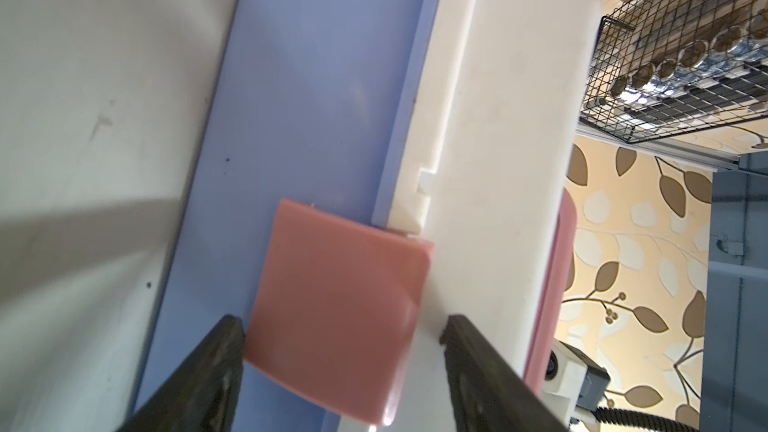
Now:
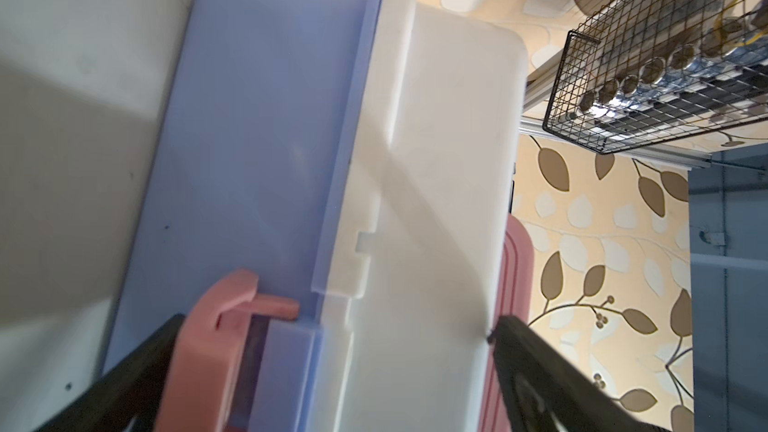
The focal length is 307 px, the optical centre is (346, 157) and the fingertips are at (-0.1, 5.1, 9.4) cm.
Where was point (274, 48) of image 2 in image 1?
out of view
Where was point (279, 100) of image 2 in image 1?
[344, 36]
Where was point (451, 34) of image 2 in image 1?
out of view
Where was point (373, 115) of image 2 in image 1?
[440, 55]
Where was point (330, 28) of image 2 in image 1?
out of view
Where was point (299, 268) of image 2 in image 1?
[357, 206]
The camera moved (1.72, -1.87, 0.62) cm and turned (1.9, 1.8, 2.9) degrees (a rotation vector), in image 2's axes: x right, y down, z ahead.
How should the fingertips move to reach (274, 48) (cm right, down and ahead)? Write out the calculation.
In image 1: out of view, so can't triangulate
Depth ≈ 10.4 cm
Right of the camera ≈ -2.4 cm
Down from the camera ≈ -3.4 cm
From the fingertips = (right, down, depth) - fingertips = (-2.4, -3.4, 10.4) - (-0.1, 5.1, 9.4) = (-2.3, -8.5, 1.0) cm
Is that point where the fingertips would close? no
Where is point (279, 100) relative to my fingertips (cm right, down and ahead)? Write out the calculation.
In image 1: (344, 36)
Lens distortion: small
Without the rotation = (344, 36) rotated by (-1.9, -1.8, -2.9) degrees = (329, 48)
Disparity in y = 48 - 100 = -52 px
Pixels from centre = 48 - 157 = -109 px
Depth = (focal length · move down - pixels from centre · move ahead) / disparity = (307 · (-1.87) - (-109) · 0.62) / (-52) = (-574.09 - (-67.58)) / (-52) = -506.51 / (-52) = 9.7 cm
Right of the camera = (x - centre x) · depth / focal length = (279 - 346) · 9.7 / 307 = -2.1 cm
Down from the camera = (y - centre y) · depth / focal length = (100 - 157) · 9.7 / 307 = -1.8 cm
From the fingertips = (right, down, depth) - fingertips = (-2.1, -1.8, 9.7) - (-0.1, 5.1, 9.4) = (-2.0, -6.9, 0.3) cm
Is that point where the fingertips would close? no
